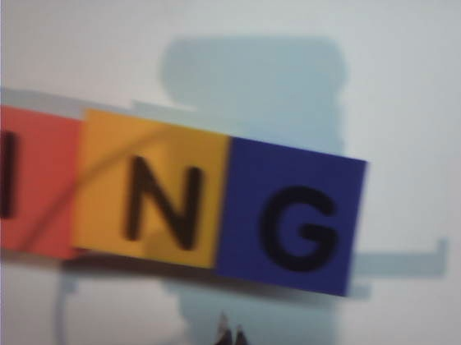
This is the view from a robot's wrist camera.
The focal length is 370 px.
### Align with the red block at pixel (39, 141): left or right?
Left.

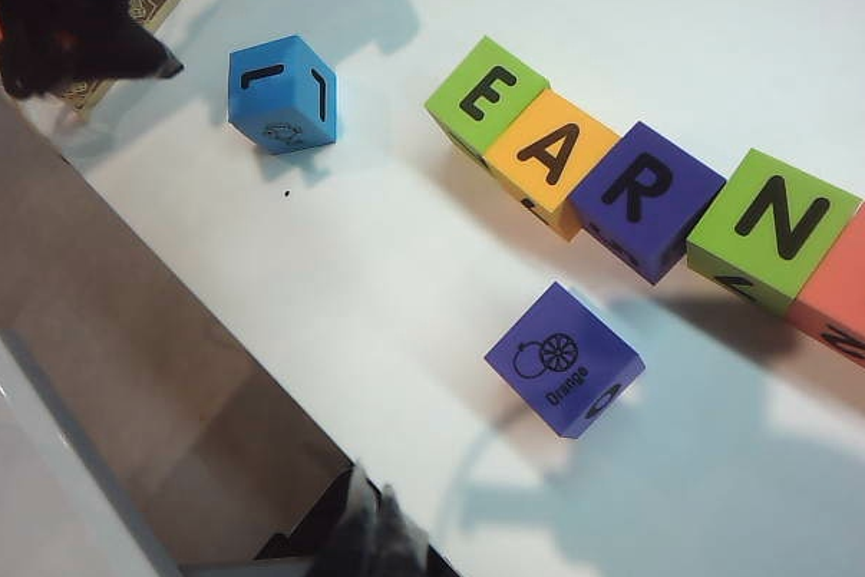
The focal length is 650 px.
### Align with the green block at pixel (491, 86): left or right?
Right.

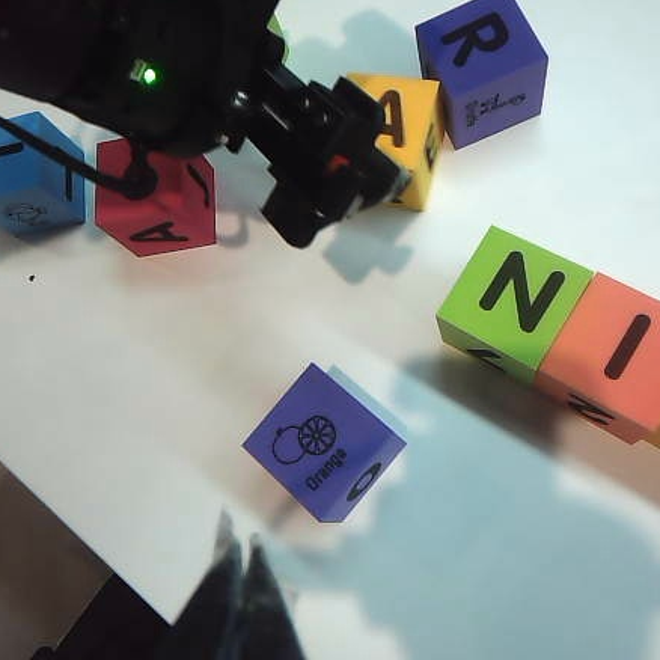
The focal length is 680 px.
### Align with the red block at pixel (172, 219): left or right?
Left.

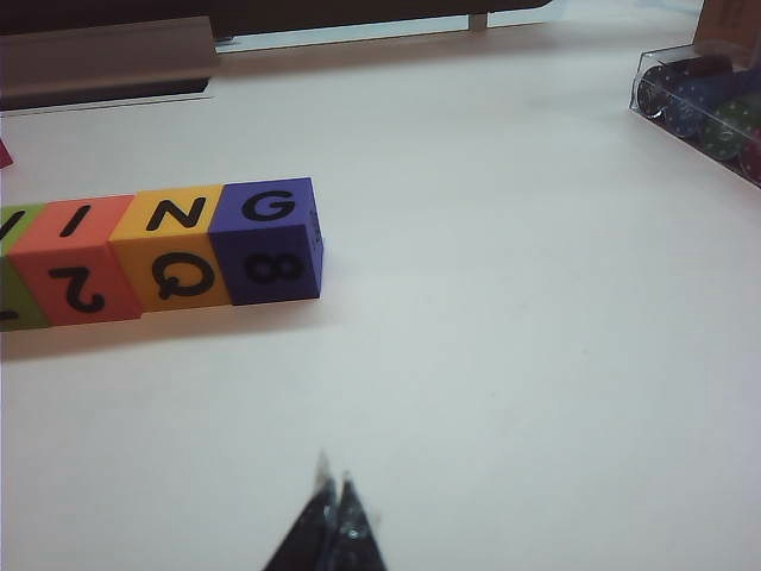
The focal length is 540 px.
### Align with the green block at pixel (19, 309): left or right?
Left.

